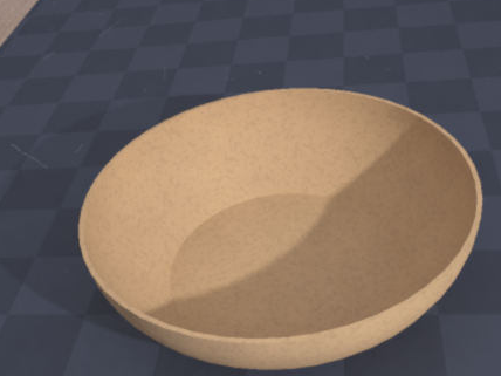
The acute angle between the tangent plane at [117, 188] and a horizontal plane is 74 degrees.
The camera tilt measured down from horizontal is 37 degrees.
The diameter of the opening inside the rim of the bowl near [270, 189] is 7 inches.
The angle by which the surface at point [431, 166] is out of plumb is 25 degrees.
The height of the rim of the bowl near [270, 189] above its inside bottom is 2 inches.
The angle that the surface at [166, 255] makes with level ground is 39 degrees.
